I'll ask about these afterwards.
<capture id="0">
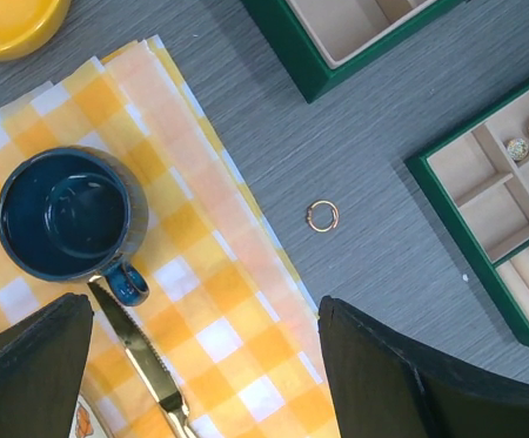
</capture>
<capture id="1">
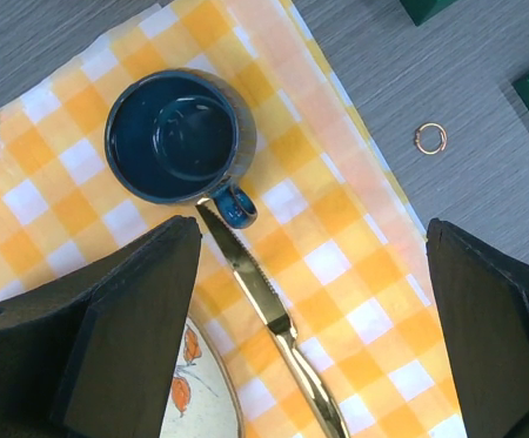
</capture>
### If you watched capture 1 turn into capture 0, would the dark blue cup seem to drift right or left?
left

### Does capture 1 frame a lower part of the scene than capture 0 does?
yes

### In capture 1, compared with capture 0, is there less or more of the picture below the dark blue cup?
more

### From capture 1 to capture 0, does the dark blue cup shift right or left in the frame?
left

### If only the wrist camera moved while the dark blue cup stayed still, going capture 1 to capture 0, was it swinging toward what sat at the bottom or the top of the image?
the top

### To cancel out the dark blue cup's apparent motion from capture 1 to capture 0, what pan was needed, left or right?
left

